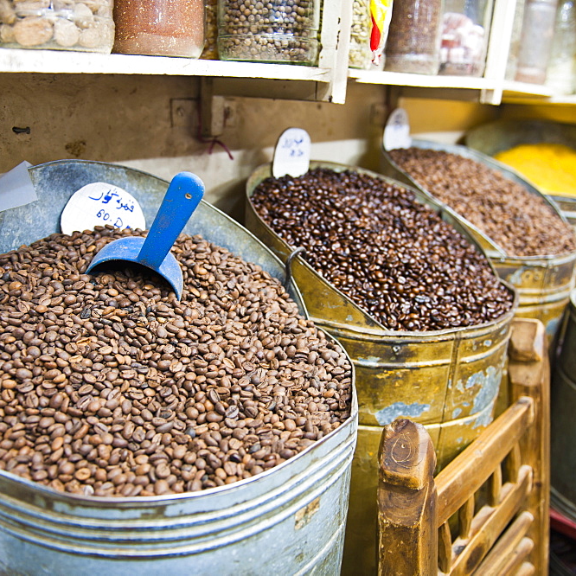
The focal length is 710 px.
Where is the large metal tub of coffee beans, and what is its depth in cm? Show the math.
Pixel: (397, 369)
Endpoints: (328, 162), (438, 466)
Span in pixels = sqrt((438 - 328)**2 + (466 - 162)**2) = 323 px
True span ~ 43.7 cm
Depth = focal length * true span / span in pixels = 710 * 43.7 / 323 = 96.1 cm
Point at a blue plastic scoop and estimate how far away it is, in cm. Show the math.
Pixel: (160, 233)
Endpoints: (86, 273), (201, 180)
Span in pixels = sqrt((201 - 86)**2 + (273 - 180)**2) = 148 px
True span ~ 16.3 cm
Depth = focal length * true span / span in pixels = 710 * 16.3 / 148 = 78.2 cm
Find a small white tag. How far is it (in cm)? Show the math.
Pixel: (101, 208)
Endpoints: (61, 212), (141, 208)
Span in pixels = sqrt((141 - 61)**2 + (212 - 208)**2) = 80 px
True span ~ 10.1 cm
Depth = focal length * true span / span in pixels = 710 * 10.1 / 80 = 89.6 cm
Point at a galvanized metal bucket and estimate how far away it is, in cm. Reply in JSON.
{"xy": [150, 524], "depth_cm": 57.3}
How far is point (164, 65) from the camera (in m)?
0.773
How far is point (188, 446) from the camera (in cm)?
66.2
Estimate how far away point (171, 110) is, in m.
1.124
